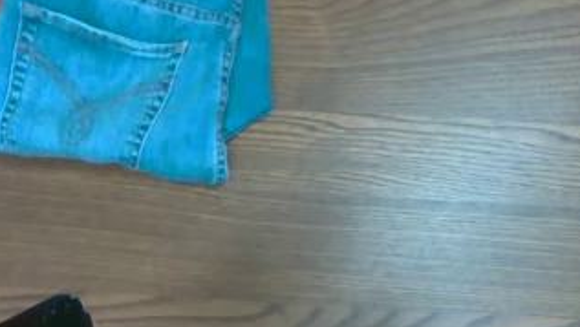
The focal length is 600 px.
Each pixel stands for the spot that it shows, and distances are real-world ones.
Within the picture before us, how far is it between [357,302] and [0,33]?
13.95 inches

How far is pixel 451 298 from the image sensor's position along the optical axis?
0.484 meters

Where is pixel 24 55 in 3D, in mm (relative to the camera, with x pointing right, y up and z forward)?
(-207, 86, 497)

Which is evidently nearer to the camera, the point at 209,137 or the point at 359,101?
the point at 209,137

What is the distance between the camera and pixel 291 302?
49.8cm

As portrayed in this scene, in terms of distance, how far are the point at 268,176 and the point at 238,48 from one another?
4.37 inches

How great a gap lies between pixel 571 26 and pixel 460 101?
5.06 inches

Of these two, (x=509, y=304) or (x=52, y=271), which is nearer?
(x=509, y=304)

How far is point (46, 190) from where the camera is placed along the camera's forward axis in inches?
21.10

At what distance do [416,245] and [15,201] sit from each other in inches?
13.30

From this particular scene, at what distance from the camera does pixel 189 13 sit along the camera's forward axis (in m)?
0.498

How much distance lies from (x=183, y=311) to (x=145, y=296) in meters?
0.034

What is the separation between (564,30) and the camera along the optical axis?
1.666ft

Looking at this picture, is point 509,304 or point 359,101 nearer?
point 509,304

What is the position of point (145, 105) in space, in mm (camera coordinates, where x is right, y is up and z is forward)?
(-113, 47, 491)

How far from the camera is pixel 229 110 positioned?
49.9cm

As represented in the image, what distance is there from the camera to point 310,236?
0.505 m

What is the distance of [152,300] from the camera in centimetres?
51.1

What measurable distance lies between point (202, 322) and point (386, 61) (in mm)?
269

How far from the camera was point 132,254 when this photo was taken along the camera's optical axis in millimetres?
519

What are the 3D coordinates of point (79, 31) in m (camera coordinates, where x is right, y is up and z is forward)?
(-0.167, 0.107, 0.499)
